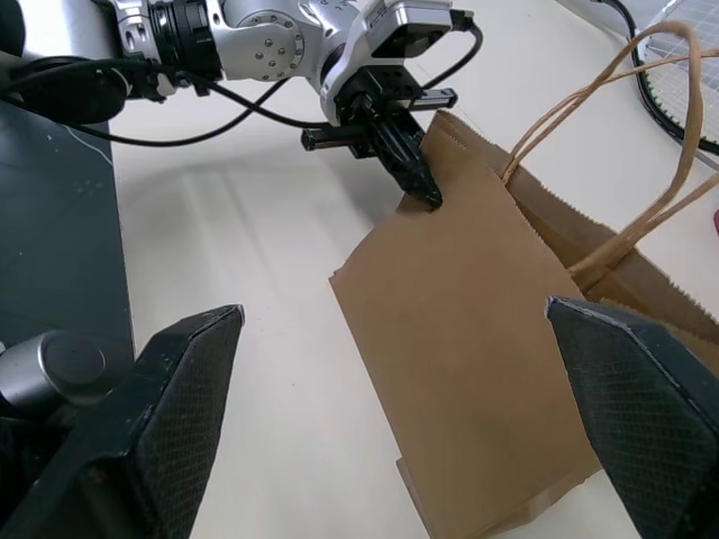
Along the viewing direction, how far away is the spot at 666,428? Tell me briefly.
2.5 in.
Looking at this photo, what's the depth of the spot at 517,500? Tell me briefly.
8.1 in.
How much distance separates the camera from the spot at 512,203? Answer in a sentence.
Its depth is about 8.9 in.
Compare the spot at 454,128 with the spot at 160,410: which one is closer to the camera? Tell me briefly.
Going with the spot at 160,410.
